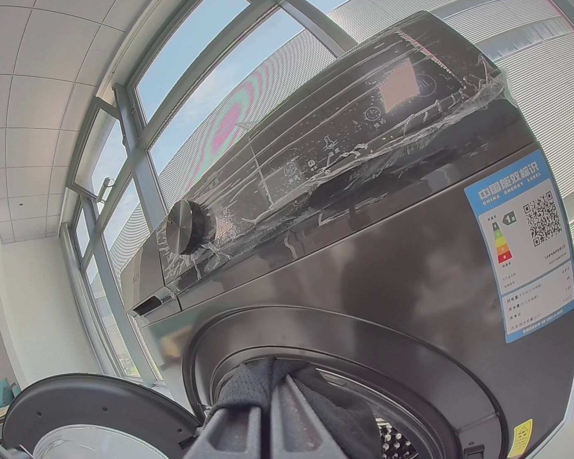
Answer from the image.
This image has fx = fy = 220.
For this image, determine the depth of the surface at (61, 285). In centimetres, please.
230.7 centimeters

Give an estimate of the distance between the surface at (371, 90) and the surface at (277, 241). In centimetres, please.
13.0 centimeters

What distance is there between the surface at (61, 285) and the surface at (407, 266)? In centimetres, please.
443.2 centimeters

Roughly how far is the surface at (251, 278) from the surface at (343, 78) in the actual scene? In centimetres, please.
17.9 centimeters

how much deeper in the frame is the surface at (176, 308) than the surface at (277, 241)
In centimetres, please.
8.1 centimeters

Depth of the surface at (371, 90) from the viewer? In centimetres, please.
13.1 centimeters

which of the surface at (251, 278) and the surface at (407, 266) does the camera see from farther away
the surface at (251, 278)

Give me the range from the camera to the surface at (343, 78). In centimetres, please.
14.2 centimeters

